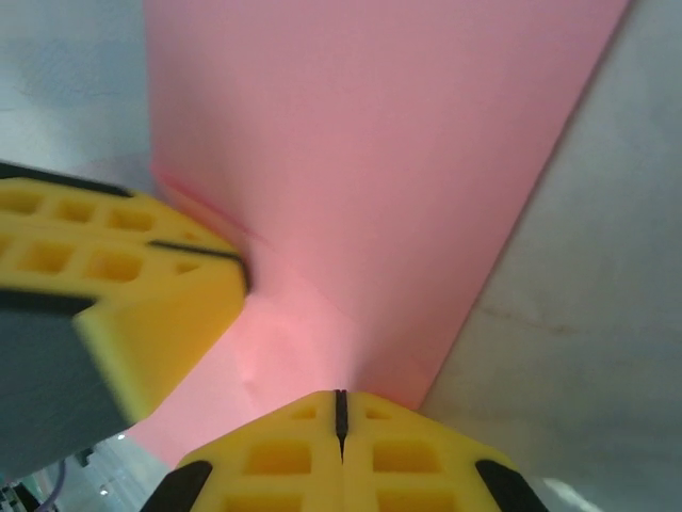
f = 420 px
**How far away does the surface at [549, 256] sit from the point where this was shot?**
Estimated at 6.2cm.

**What's the range from the camera to the surface at [604, 205]?**
It's about 5.5cm away.

**Camera-to-surface at [86, 395] range?**
The camera is 8.5cm from the surface at [86, 395].

